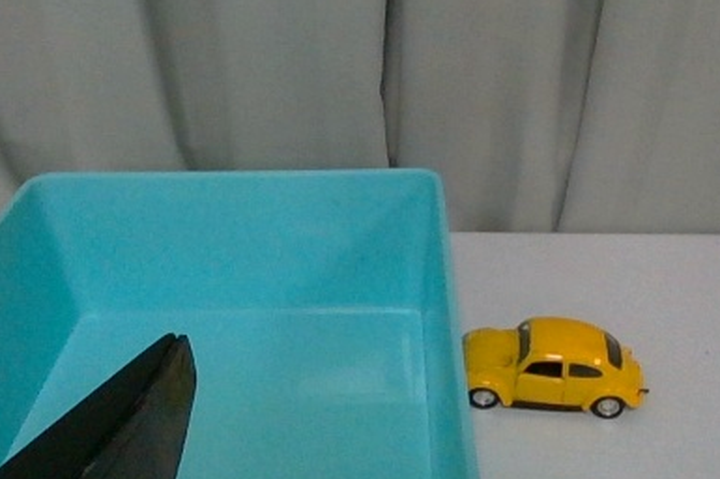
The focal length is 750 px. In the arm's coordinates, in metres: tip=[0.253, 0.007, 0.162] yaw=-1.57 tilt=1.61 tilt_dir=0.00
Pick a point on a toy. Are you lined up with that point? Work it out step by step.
Toy: at (554, 367)
Spot straight below the gripper: below the image
Error right in the image ~ 0.073 m
Error up in the image ~ 0.232 m
Image right, in the arm's axes = (cos(yaw), sin(yaw)) = (cos(-1.57), sin(-1.57)) = (0.001, -1.000)
Image up, in the arm's axes = (-sin(yaw), cos(yaw)) = (1.000, 0.001)
Move = error right * image right + error up * image up = 0.073 * (0.001, -1.000) + 0.232 * (1.000, 0.001) = (0.232, -0.073) m
New position = tip + move = (0.253, 0.007) + (0.232, -0.073) = (0.485, -0.066) m
Length of the move = sqrt(0.232**2 + (-0.073)**2) = 0.243 m
Lined up (within 0.02 m)? 0.243 >= 0.02, so no
